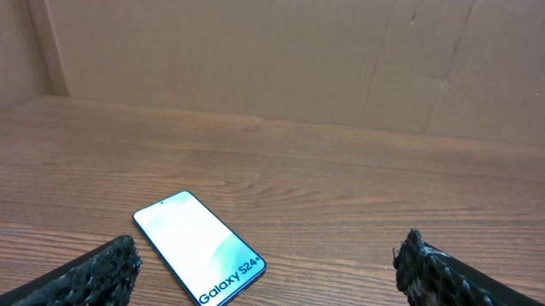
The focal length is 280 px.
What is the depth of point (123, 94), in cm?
61.8
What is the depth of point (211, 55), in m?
0.566
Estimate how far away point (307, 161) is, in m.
0.473
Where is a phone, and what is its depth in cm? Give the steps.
Location: (215, 264)
Edges: (168, 267), (225, 225)
Apparent size = √((225 − 168)² + (267 − 225)²) = 71 px
Physical size ≈ 7.2 cm
Distance = focal length × physical size / apparent size = 280 × 7.2 / 71 = 28.4 cm
